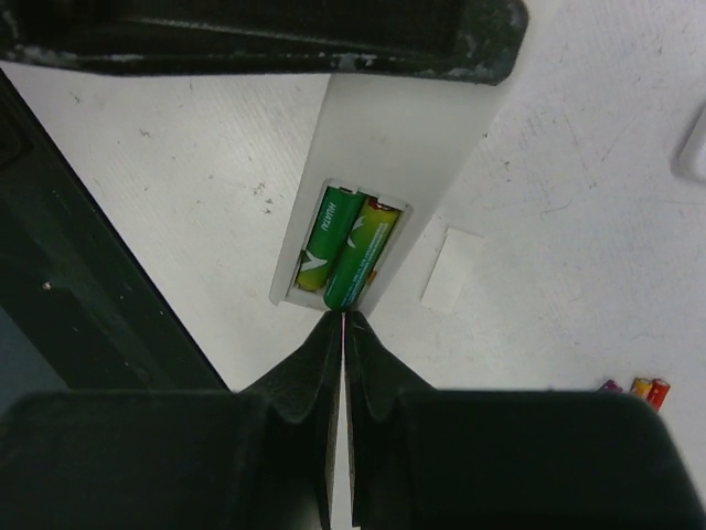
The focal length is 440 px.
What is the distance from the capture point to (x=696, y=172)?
249 mm

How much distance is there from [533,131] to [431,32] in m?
0.226

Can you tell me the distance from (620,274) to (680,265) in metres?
0.037

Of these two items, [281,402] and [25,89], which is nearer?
[281,402]

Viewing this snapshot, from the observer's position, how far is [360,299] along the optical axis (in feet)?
0.447

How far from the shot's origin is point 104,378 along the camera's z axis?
379mm

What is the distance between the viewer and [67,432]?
31 mm

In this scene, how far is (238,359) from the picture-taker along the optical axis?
1.171 ft

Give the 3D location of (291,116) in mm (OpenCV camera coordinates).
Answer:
(-39, -96, 284)

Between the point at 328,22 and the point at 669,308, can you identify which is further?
the point at 669,308

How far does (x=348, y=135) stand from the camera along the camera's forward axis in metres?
0.094

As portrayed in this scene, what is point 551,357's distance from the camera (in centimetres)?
32.2

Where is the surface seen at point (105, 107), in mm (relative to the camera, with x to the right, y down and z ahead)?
(-170, -108, 297)

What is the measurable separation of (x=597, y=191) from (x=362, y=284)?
22.0 centimetres

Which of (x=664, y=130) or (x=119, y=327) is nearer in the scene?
(x=664, y=130)

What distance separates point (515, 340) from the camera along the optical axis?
0.321 m

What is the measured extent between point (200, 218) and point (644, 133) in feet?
0.979

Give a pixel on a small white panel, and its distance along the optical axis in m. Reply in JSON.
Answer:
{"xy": [452, 285], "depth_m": 0.310}
